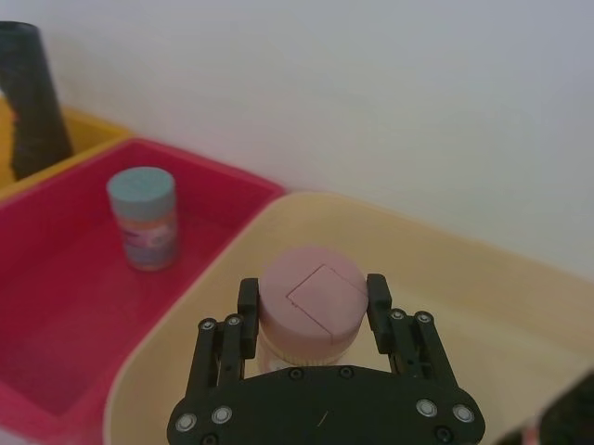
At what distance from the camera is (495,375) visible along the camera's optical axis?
27.5 centimetres

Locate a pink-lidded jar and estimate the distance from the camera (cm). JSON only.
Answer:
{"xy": [311, 298], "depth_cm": 16.2}

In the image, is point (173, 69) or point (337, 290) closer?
point (337, 290)

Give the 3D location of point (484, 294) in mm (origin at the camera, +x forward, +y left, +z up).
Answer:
(295, -155, -58)

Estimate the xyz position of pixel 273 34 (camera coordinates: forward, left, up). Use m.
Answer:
(0.267, 0.015, 0.139)

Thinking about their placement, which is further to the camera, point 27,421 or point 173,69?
point 173,69

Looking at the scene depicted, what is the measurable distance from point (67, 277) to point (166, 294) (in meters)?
0.085

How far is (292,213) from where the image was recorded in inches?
12.26

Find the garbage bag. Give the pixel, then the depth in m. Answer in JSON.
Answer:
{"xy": [32, 102], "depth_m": 0.313}

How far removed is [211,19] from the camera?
280 mm

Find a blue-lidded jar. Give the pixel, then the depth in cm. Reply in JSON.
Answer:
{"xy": [143, 217], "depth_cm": 27.5}

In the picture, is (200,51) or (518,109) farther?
(200,51)

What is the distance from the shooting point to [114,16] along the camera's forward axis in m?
0.316

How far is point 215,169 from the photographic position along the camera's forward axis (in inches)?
13.19

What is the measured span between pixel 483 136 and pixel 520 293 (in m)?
0.128

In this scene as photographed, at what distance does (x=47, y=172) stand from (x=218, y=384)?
0.880ft

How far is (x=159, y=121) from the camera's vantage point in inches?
14.25

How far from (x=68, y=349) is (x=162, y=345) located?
11.3cm

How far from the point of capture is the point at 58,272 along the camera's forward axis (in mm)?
304

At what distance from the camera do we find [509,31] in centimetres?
20.7
